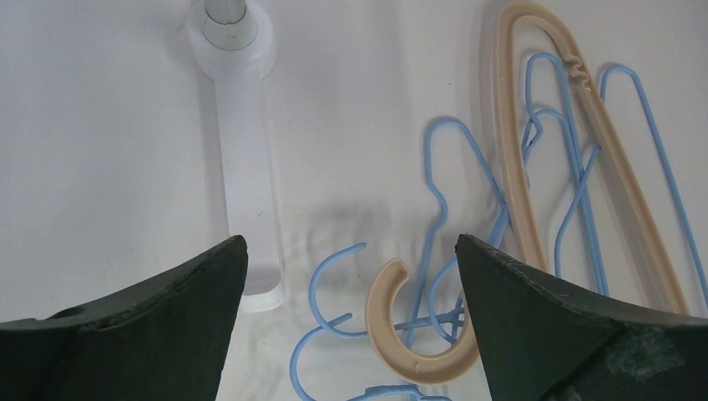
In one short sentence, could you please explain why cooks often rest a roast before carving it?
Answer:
Resting helps the meat keep more of its juices when it is carved.
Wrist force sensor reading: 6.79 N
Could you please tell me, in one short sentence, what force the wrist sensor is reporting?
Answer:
The wrist sensor is reporting a force of 6.79 N.
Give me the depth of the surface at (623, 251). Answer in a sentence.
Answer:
I'd estimate 10.8 inches.
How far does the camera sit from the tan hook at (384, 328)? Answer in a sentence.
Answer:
It's roughly 8.3 inches from the lens.
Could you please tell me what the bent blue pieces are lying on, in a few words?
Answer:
A pale, smooth surface
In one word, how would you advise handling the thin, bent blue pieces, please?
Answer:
Gently
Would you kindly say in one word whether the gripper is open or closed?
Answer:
Open
